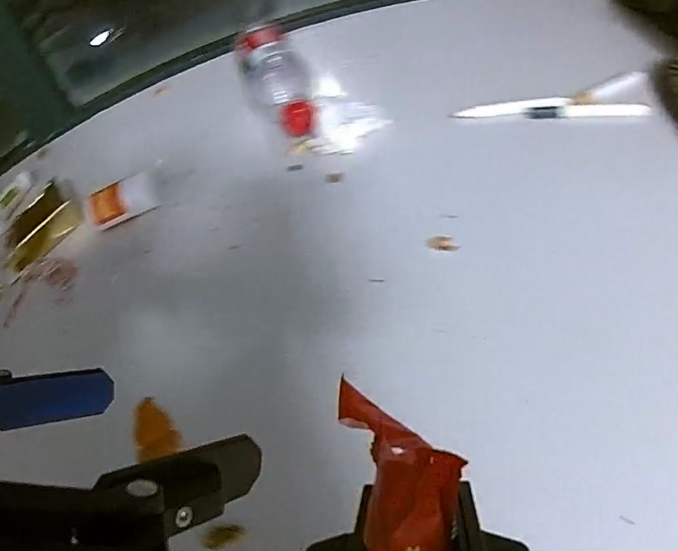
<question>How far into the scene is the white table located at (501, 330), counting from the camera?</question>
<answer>approximately 12.5 inches</answer>
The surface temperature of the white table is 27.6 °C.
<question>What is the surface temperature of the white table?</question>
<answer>The surface temperature of the white table is 27.6 °C.</answer>
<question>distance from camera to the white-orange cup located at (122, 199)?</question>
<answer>approximately 17.8 inches</answer>
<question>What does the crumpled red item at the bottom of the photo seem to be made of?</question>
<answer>It seems to be made of thin, flexible plastic or foil.</answer>
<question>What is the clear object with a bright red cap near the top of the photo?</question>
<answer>a plastic bottle</answer>
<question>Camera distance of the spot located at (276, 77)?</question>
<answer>approximately 20.1 inches</answer>
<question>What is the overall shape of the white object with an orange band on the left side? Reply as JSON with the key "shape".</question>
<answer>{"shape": "cylinder"}</answer>
